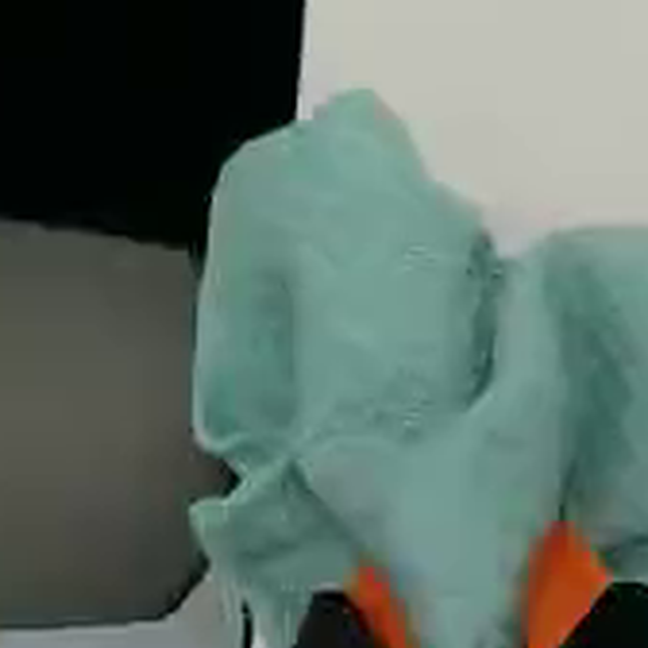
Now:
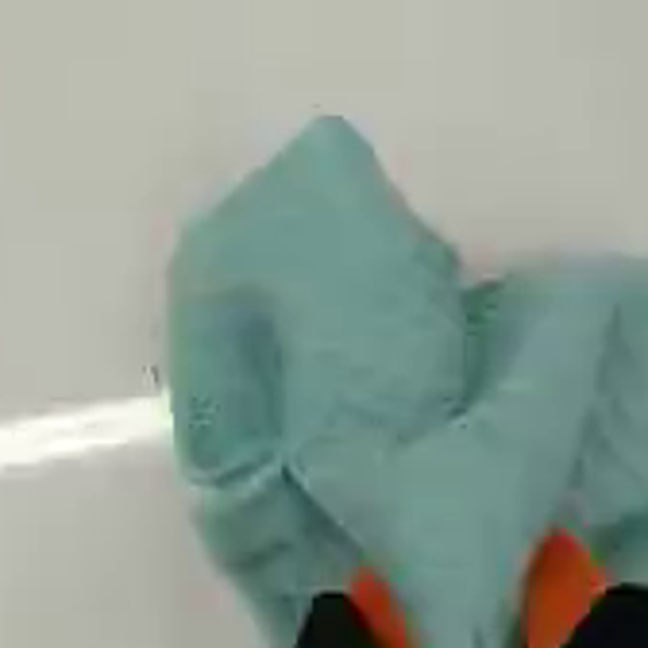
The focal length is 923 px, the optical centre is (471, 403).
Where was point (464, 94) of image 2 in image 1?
out of view
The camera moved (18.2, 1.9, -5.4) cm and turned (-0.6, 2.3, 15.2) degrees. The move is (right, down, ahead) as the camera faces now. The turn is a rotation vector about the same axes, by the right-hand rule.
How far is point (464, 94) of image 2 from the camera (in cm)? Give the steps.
In image 1: out of view, so can't triangulate
Depth by eye ~ 28.4 cm
